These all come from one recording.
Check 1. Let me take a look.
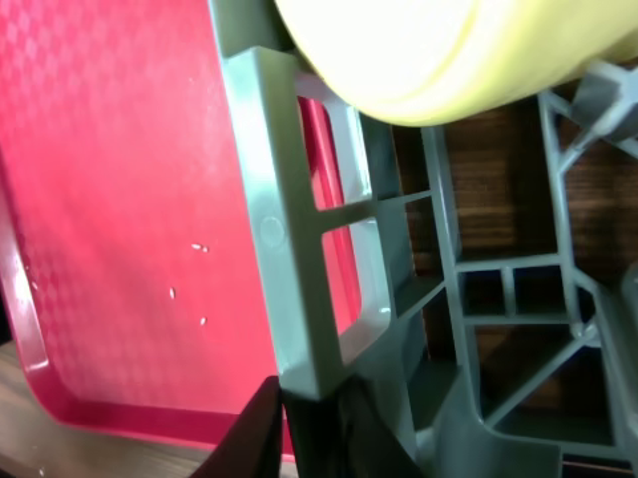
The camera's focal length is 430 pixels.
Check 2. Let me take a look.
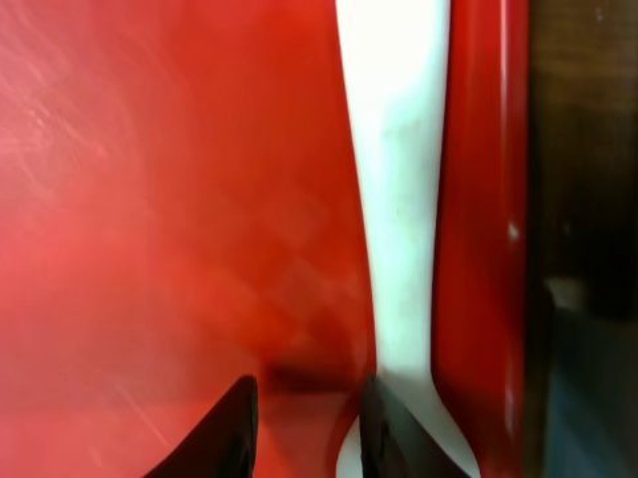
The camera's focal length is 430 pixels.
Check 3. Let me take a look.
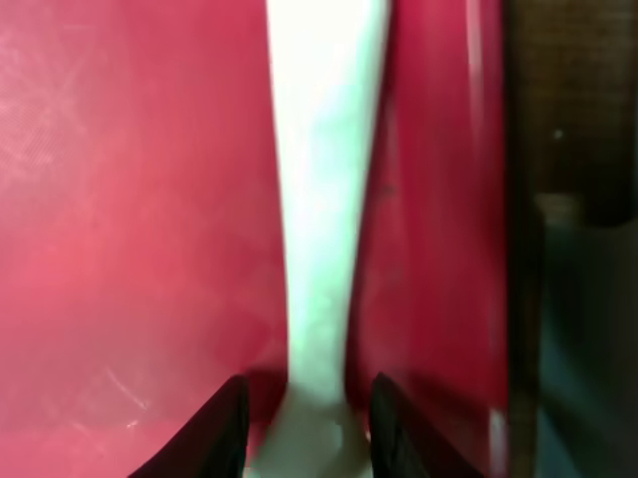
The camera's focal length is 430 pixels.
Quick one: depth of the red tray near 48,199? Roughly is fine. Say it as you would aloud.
eighty-three millimetres
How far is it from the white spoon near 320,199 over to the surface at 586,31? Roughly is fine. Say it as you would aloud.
sixty-three millimetres
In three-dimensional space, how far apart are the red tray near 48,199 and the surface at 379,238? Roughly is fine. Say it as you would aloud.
sixty-six millimetres
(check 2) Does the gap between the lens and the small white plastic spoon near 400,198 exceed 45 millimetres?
yes
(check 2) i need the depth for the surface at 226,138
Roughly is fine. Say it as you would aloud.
ninety millimetres
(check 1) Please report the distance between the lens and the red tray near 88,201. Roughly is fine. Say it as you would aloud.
two hundred sixty-seven millimetres
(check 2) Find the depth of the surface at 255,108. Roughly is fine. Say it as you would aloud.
ninety millimetres
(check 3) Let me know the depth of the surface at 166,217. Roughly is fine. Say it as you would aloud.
eighty-six millimetres
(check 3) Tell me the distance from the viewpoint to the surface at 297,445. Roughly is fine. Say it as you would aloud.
ninety-three millimetres
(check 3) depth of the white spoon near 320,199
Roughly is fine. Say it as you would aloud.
eighty-three millimetres
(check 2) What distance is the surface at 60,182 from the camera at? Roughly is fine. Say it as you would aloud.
eighty-nine millimetres
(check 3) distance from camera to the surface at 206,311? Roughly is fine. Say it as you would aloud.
ninety-one millimetres
